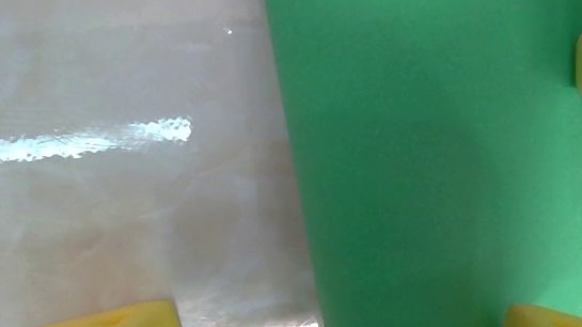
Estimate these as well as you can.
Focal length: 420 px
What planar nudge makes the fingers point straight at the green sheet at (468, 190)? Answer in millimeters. Right by 29 mm / up by 25 mm.
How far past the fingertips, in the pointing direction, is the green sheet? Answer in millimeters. 14 mm.
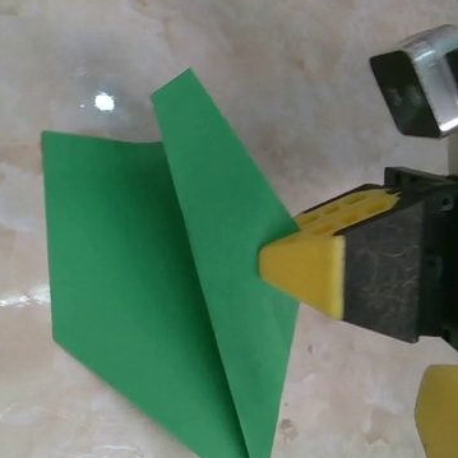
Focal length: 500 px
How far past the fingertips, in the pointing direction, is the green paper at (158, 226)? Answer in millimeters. 175 mm.
